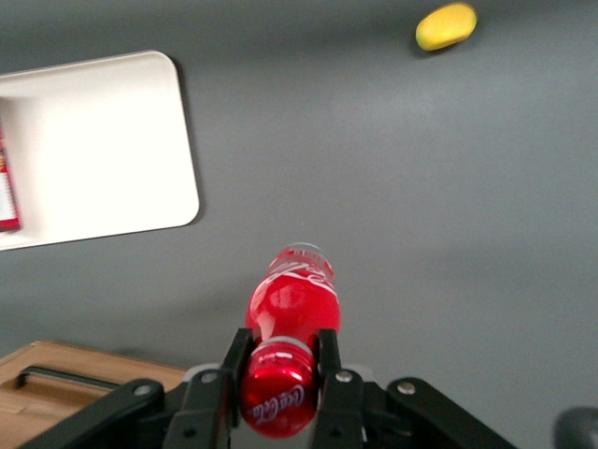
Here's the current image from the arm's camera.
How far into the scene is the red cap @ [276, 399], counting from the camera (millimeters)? 117 mm
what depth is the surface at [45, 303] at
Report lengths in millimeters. 604 mm
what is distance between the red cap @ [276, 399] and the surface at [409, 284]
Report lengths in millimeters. 499 mm
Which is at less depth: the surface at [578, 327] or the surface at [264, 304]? the surface at [264, 304]
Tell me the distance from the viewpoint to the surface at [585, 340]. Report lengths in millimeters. 585 mm
